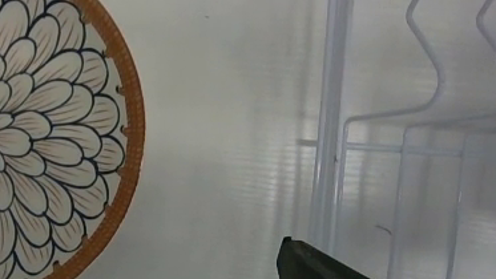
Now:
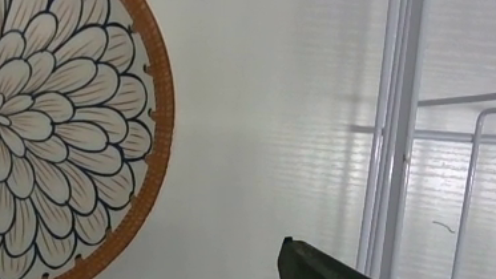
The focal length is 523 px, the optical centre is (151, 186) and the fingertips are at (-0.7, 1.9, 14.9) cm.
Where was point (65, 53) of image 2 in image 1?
[43, 75]
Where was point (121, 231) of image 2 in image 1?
[96, 238]
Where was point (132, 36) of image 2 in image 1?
[105, 60]
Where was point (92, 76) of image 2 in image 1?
[68, 96]
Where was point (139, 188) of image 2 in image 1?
[113, 198]
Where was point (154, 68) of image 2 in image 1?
[126, 89]
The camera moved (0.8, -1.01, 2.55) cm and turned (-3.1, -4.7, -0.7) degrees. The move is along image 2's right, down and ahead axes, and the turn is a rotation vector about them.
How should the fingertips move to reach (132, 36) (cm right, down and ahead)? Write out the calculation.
Same point in image 1: (105, 60)
Lens distortion: small
Corrected for the turn = (105, 60) rotated by (3.1, 4.7, 0.7) degrees = (149, 30)
Disparity in x = 149 - 132 = 17 px
Pixels from centre = 149 - 151 = -2 px
Depth = (focal length * move right - pixels from centre * move ahead) / disparity = (523 * 0.8 - (-2) * 2.55) / 17 = (418.4 - (-5.1)) / 17 = 423.5 / 17 = 24.9 cm
Right of the camera = (x - centre x) * depth / focal length = (132 - 151) * 24.9 / 523 = -0.9 cm
Down from the camera = (y - centre y) * depth / focal length = (36 - 186) * 24.9 / 523 = -7.1 cm
Offset = (right, down, depth) - fingertips = (-0.9, -7.1, 24.9) - (-0.7, 1.9, 14.9) = (-0.2, -9.0, 10.0) cm
Between the fingers? no
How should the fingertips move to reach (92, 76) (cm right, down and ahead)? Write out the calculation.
Same point in image 1: (68, 96)
Lens distortion: small
Corrected for the turn = (68, 96) rotated by (3.1, 4.7, 0.7) degrees = (112, 67)
Disparity in x = 112 - 92 = 20 px
Pixels from centre = 112 - 151 = -39 px
Depth = (focal length * move right - pixels from centre * move ahead) / disparity = (523 * 0.8 - (-39) * 2.55) / 20 = (418.4 - (-99.45)) / 20 = 517.85 / 20 = 25.9 cm
Right of the camera = (x - centre x) * depth / focal length = (92 - 151) * 25.9 / 523 = -2.9 cm
Down from the camera = (y - centre y) * depth / focal length = (76 - 186) * 25.9 / 523 = -5.4 cm
Offset = (right, down, depth) - fingertips = (-2.9, -5.4, 25.9) - (-0.7, 1.9, 14.9) = (-2.2, -7.3, 11.0) cm
Between the fingers? no
